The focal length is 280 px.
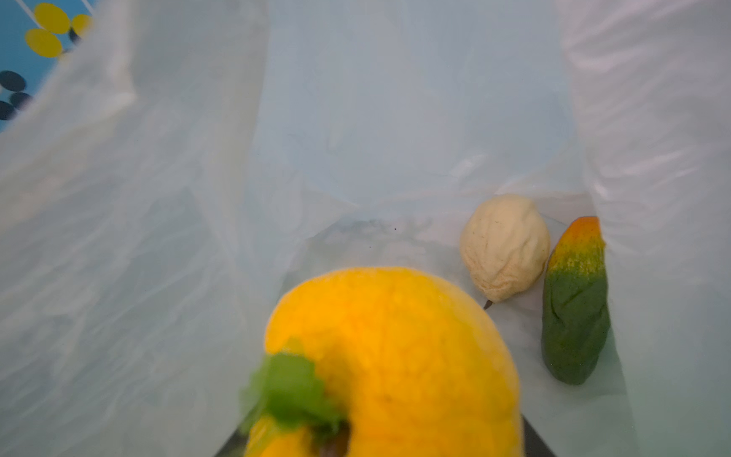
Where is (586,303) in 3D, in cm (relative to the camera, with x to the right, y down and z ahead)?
(15.2, 4.8, 18.9)

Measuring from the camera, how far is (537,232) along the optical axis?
22.2 cm

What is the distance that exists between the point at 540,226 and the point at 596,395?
0.12 m

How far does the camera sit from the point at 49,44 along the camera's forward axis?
333 millimetres

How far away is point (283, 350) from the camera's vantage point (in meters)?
0.07

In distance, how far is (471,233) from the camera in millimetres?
243

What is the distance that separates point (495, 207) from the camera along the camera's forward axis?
0.24 metres

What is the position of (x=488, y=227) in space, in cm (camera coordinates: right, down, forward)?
(10.4, -0.2, 23.4)

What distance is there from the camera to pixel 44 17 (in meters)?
0.33

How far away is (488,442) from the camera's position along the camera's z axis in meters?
0.05

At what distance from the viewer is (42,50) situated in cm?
32.9

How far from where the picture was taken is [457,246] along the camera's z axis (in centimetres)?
29.9

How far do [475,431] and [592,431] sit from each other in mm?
195

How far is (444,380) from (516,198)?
0.22 meters

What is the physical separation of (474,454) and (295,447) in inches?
1.40

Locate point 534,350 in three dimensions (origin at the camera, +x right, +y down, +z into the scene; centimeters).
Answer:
(13.1, 8.9, 21.6)
